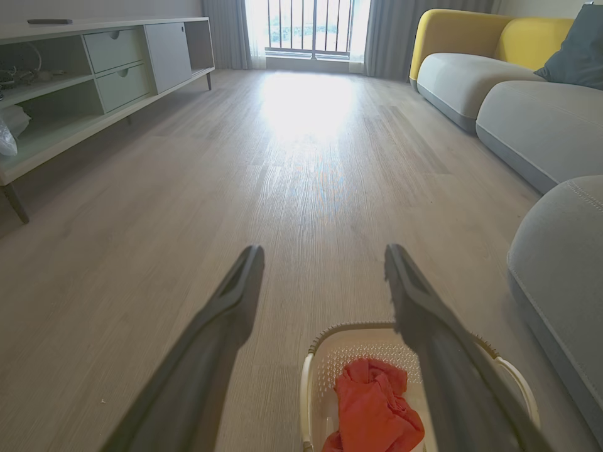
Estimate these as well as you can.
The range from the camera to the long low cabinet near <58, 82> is 1.006 meters.
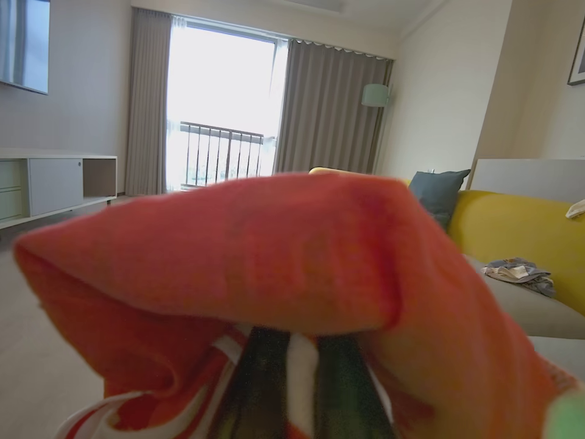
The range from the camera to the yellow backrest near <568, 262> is 0.899 meters.
